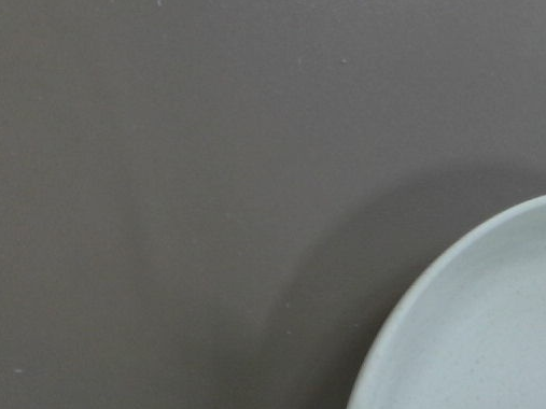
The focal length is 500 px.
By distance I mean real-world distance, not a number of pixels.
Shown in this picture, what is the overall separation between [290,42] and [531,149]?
0.342ft

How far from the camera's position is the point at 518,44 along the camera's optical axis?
0.642ft

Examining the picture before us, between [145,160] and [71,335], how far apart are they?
5.6 cm

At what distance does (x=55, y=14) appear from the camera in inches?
5.98

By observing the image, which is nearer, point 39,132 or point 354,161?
point 39,132

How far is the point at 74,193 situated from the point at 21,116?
0.027m

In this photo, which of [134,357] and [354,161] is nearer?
[134,357]

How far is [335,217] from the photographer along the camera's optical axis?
17.1cm

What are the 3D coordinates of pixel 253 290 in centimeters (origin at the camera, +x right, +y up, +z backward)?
(-0.6, -2.8, -16.2)

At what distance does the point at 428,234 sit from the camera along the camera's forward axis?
0.180 metres

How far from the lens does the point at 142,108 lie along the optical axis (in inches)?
6.17

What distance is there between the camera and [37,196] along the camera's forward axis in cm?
14.8

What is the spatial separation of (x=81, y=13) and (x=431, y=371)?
0.162 m

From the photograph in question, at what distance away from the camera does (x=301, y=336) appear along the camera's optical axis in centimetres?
16.5

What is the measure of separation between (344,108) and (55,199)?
9.8cm

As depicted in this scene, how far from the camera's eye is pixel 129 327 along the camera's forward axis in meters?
0.152

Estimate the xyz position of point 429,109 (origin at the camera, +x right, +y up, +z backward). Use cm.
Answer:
(5.8, 3.5, -18.3)

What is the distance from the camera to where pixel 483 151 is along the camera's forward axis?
7.41 inches

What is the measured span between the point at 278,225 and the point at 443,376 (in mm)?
77

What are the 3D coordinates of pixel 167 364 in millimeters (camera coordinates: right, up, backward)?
(-32, -49, -154)
